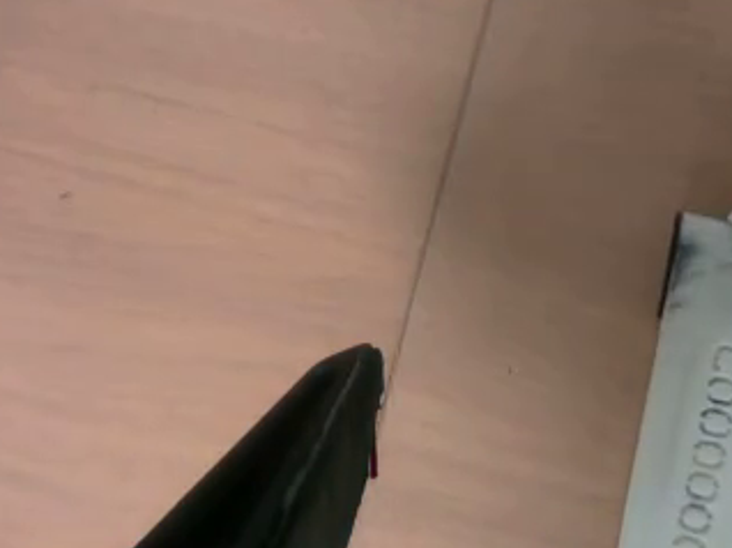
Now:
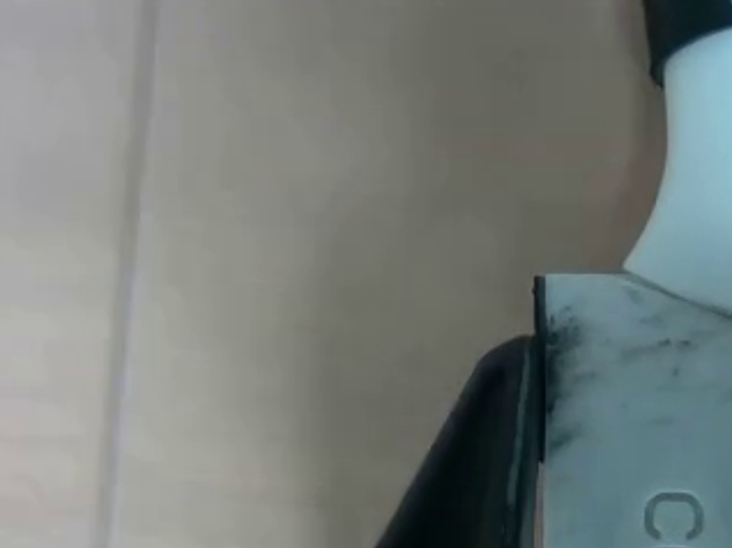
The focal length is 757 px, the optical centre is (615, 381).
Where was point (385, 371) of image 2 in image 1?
[583, 249]
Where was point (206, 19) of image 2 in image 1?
[509, 9]
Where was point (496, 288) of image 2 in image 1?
[660, 212]
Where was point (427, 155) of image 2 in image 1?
[632, 120]
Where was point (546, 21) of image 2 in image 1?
[722, 49]
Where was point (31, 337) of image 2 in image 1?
[372, 187]
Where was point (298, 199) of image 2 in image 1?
[547, 132]
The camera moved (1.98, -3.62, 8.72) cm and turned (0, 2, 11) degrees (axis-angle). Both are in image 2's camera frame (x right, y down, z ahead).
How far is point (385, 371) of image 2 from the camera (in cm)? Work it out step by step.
In image 1: (583, 249)
Lens distortion: small
Corrected for the turn = (583, 249) rotated by (0, -2, -11) degrees = (532, 260)
Parallax in x = 532 - 385 = 147 px
Pixels from centre = 532 - 615 = -83 px
Depth = (focal length * move right - pixels from centre * move ahead) / parallax = (757 * 1.98 - (-83) * 8.72) / 147 = (1498.86 - (-723.76)) / 147 = 2222.62 / 147 = 15.1 cm
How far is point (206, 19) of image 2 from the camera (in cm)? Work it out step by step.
In image 1: (509, 9)
Lens distortion: small
Corrected for the turn = (509, 9) rotated by (0, -2, -11) degrees = (412, 36)
Parallax in x = 412 - 206 = 206 px
Pixels from centre = 412 - 615 = -203 px
Depth = (focal length * move right - pixels from centre * move ahead) / parallax = (757 * 1.98 - (-203) * 8.72) / 206 = (1498.86 - (-1770.16)) / 206 = 3269.02 / 206 = 15.9 cm
